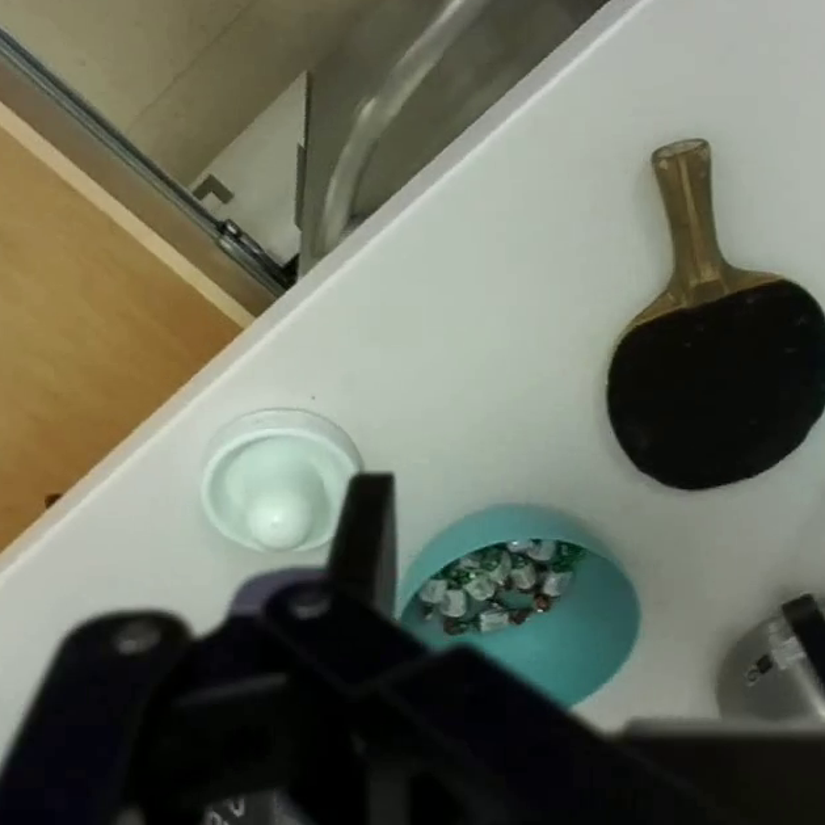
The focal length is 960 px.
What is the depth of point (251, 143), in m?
1.19
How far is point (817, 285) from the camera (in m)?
0.63
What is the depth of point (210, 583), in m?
0.68
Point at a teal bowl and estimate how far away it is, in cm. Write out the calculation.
Location: (565, 651)
Edges: (424, 548), (633, 641)
Apparent size = sqrt((633 - 424)**2 + (641 - 548)**2) = 229 px
Actual size ~ 16.7 cm
Depth = focal length * actual size / apparent size = 960 * 16.7 / 229 = 70.0 cm
